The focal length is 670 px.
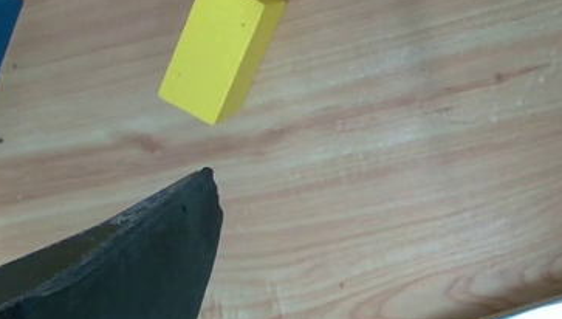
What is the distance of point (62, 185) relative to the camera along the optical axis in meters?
0.316

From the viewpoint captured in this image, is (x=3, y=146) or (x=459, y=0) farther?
(x=3, y=146)

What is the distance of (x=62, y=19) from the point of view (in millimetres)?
293

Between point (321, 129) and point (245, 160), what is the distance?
36 mm

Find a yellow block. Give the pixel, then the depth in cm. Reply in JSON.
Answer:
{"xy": [222, 47], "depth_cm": 24.6}

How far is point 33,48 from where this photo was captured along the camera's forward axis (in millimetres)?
301

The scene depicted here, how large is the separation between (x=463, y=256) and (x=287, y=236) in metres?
0.074

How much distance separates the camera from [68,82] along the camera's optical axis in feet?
0.985

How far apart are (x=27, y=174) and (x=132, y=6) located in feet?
0.304

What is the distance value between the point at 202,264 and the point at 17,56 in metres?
0.196

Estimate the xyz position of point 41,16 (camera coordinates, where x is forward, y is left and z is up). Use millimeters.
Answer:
(295, 97, 60)

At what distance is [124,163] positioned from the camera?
11.93 inches

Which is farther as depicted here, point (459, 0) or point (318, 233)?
point (318, 233)

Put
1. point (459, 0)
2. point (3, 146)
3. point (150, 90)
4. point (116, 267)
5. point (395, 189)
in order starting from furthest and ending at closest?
point (3, 146)
point (150, 90)
point (395, 189)
point (459, 0)
point (116, 267)

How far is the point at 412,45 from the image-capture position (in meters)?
0.248

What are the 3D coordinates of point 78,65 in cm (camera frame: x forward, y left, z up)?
(29.7, 8.2, 4.0)

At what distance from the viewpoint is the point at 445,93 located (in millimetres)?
249

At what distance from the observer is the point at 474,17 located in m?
0.237
